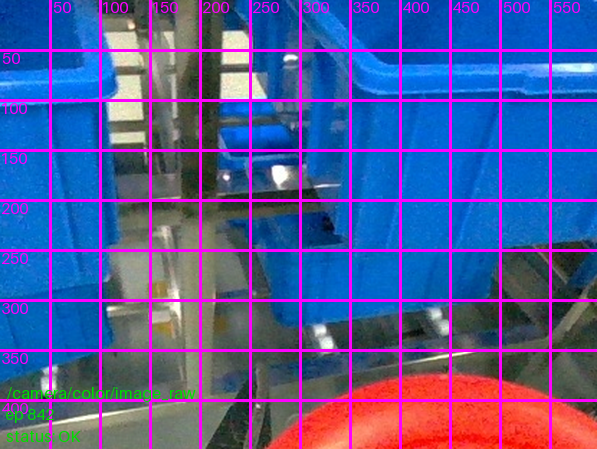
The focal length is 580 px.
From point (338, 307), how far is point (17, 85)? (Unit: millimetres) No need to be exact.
roughly 742 mm
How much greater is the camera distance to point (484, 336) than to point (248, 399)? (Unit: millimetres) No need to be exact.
roughly 910 mm
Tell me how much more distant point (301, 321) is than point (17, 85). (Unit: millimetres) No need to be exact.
roughly 657 mm
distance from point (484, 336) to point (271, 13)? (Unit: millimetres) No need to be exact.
roughly 668 mm
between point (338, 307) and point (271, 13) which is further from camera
point (338, 307)
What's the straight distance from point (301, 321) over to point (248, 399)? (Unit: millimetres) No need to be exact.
roughly 877 mm
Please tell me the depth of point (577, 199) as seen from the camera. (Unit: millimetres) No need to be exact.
roughly 529 mm
